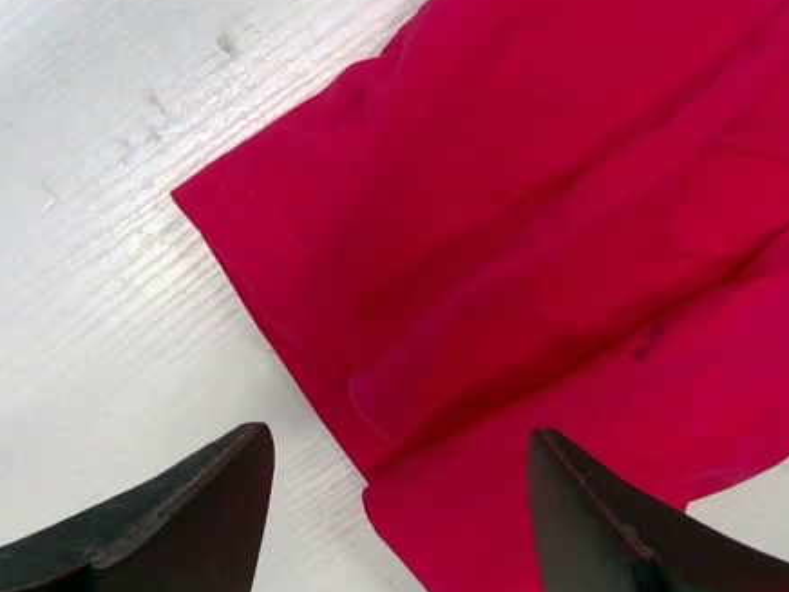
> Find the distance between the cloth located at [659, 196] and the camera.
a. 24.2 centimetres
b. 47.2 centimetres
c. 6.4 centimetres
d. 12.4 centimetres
a
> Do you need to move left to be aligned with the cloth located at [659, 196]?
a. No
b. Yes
a
